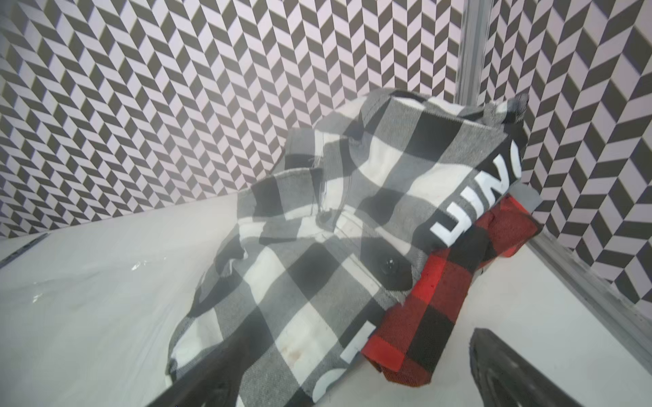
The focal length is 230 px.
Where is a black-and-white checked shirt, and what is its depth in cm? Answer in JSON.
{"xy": [399, 168], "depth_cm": 22.0}
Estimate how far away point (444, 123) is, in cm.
20.3
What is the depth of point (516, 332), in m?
0.195
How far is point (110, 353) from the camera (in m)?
0.232
